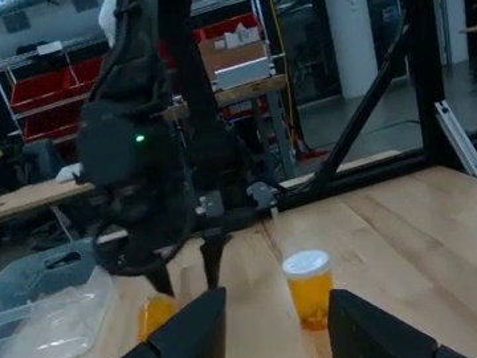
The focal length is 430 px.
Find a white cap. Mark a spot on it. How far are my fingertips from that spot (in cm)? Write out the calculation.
Where the fingertips would meet: pixel (287, 312), depth ≈ 11.0 cm
White cap: pixel (306, 264), depth ≈ 40.1 cm
Ahead = object depth - fingertip depth = 40.1 - 11.0 = 29.1 cm
Right of the fingertips ≈ 4.5 cm
Down from the fingertips ≈ 0.6 cm
Total distance = √(ahead² + right² + down²) = √(29.1² + 4.5² + 0.6²) = 29.5 cm
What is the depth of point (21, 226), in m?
4.30
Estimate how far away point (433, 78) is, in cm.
71.7
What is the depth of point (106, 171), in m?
0.39
